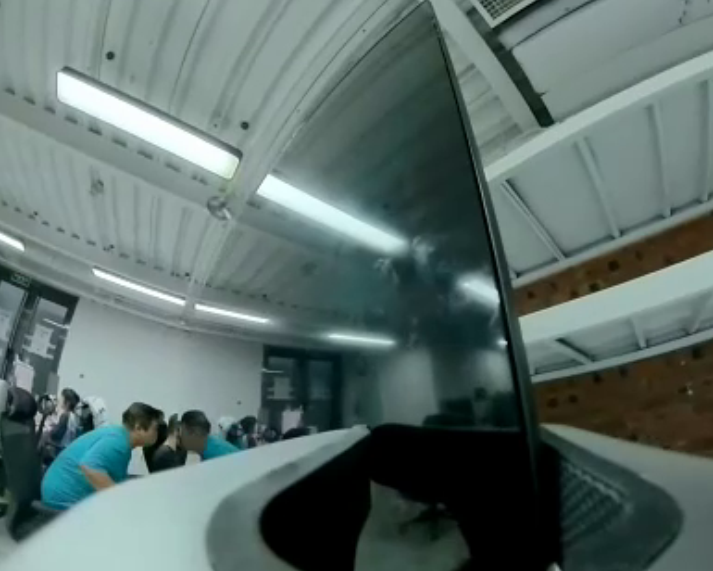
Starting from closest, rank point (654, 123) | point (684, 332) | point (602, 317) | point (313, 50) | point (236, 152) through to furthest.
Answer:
point (602, 317), point (654, 123), point (684, 332), point (313, 50), point (236, 152)

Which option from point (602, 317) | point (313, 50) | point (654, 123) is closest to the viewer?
point (602, 317)

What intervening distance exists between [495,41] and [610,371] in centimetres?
151.8

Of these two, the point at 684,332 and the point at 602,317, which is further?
the point at 684,332

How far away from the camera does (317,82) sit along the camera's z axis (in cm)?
137.8

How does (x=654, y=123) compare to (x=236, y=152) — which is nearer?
(x=654, y=123)

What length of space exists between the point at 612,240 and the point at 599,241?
50mm

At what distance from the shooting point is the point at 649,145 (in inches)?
16.04

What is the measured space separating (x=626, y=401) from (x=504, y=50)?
1.59 metres

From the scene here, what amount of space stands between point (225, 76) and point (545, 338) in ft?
6.35

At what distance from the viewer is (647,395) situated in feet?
1.78

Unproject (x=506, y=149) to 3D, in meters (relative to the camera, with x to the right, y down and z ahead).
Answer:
(0.764, -0.751, 1.258)

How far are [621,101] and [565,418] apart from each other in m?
1.01

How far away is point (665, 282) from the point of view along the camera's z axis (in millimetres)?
242

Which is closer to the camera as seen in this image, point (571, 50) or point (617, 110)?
point (617, 110)

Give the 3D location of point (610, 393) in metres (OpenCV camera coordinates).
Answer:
(0.832, 0.383, 0.652)

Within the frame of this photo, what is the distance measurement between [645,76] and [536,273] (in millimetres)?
1099

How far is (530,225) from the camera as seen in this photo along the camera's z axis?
75.9 cm

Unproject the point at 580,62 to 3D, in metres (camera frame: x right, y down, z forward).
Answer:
(0.858, -0.972, 0.729)

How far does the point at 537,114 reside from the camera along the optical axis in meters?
1.14

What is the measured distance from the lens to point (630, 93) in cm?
33.1

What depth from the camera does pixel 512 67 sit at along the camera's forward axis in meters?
0.99

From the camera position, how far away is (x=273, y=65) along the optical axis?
51.93 inches
